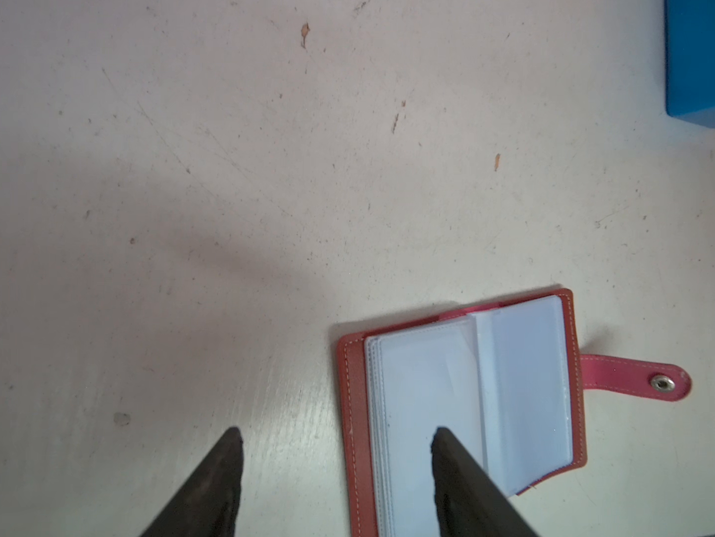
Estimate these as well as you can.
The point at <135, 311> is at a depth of 119 millimeters.
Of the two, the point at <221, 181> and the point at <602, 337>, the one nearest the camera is the point at <221, 181>.
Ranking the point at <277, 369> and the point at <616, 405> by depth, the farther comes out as the point at <616, 405>.
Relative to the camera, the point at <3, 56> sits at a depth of 102 millimeters.
